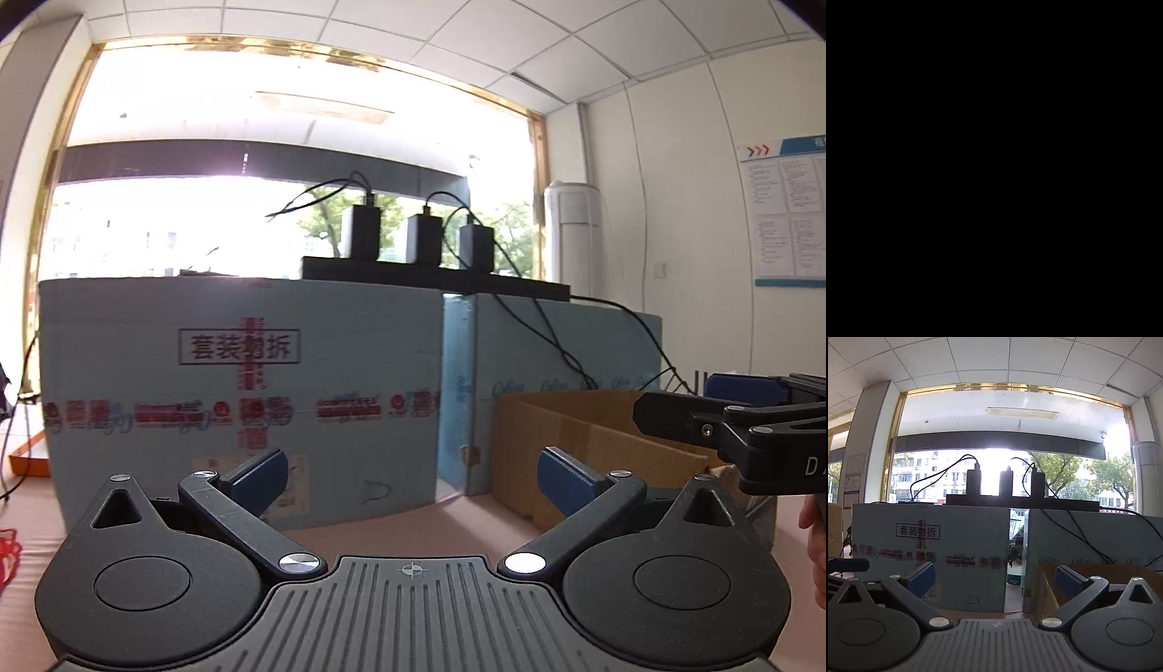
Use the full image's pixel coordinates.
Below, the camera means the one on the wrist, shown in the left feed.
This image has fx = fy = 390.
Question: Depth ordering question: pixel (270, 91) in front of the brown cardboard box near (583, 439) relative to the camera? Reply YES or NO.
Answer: NO

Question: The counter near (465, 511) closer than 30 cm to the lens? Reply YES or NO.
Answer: NO

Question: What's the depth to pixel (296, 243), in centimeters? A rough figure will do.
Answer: Approx. 313 cm

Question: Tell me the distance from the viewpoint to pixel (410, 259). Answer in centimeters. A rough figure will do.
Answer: Approx. 48 cm

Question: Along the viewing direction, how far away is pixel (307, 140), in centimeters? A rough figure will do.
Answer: Approx. 294 cm

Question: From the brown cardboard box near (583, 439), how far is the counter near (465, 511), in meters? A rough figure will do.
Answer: Approx. 0.20 m

